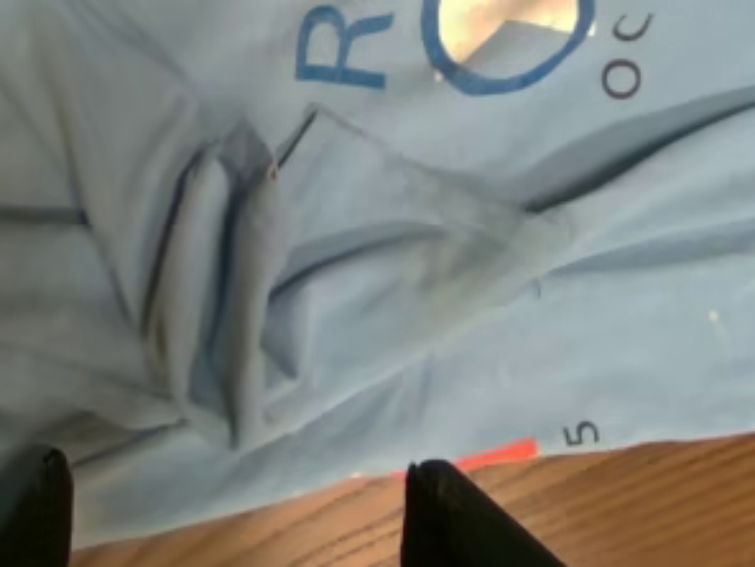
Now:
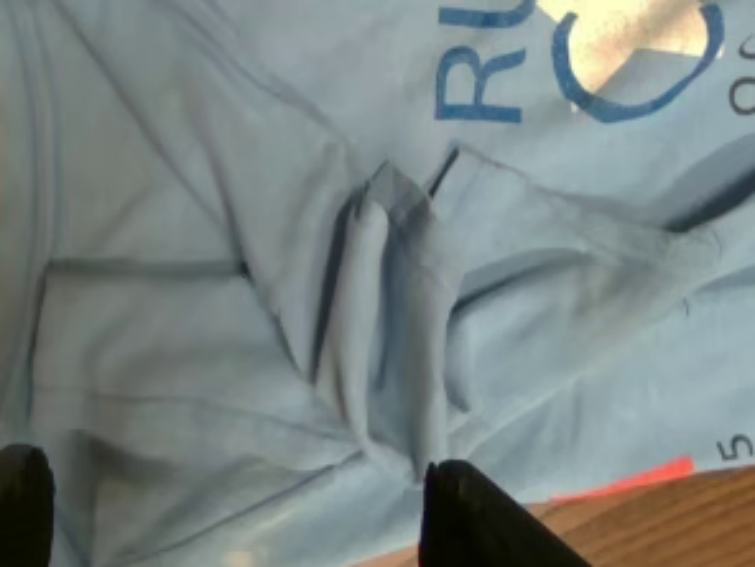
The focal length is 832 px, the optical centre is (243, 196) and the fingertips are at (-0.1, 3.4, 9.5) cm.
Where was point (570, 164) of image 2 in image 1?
[432, 136]
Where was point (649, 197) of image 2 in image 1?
[510, 176]
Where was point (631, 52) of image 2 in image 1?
[500, 23]
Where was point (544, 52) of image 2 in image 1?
[413, 18]
